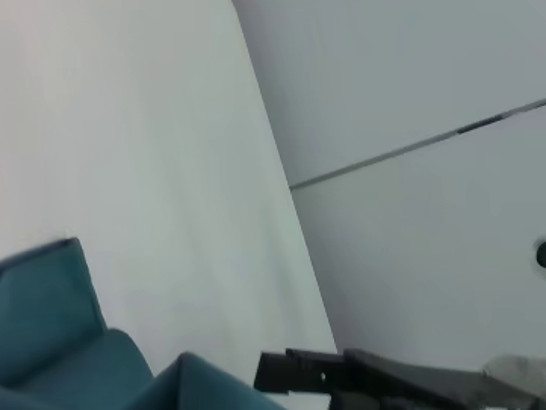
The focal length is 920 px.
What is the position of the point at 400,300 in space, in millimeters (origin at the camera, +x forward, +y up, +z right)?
(836, -87, 116)

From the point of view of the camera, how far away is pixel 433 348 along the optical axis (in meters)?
0.827

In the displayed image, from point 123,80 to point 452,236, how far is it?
364 millimetres

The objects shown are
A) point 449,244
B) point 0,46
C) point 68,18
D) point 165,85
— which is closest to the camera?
point 0,46

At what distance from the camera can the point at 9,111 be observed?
452 mm

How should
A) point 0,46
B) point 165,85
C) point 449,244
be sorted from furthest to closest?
point 449,244
point 165,85
point 0,46

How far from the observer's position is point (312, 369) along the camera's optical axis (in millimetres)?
472

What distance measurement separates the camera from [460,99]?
32.26 inches

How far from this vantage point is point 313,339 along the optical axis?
2.550ft

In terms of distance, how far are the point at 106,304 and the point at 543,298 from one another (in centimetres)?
45.6

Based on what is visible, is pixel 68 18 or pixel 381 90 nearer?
pixel 68 18

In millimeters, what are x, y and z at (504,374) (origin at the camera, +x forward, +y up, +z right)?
(539, -100, 136)

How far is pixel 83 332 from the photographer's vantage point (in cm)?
42.9

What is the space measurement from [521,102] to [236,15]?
27.3 centimetres

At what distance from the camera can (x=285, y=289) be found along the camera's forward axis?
0.749m

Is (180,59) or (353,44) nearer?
(180,59)

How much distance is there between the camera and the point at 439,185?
32.50 inches

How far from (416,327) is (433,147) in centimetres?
16.4

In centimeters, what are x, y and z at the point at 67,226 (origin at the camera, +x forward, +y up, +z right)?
(46.5, -1.1, -10.3)

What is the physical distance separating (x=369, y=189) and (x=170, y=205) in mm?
299

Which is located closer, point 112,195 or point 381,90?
point 112,195

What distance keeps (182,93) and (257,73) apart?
21.7cm

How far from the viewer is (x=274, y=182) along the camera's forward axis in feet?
2.664
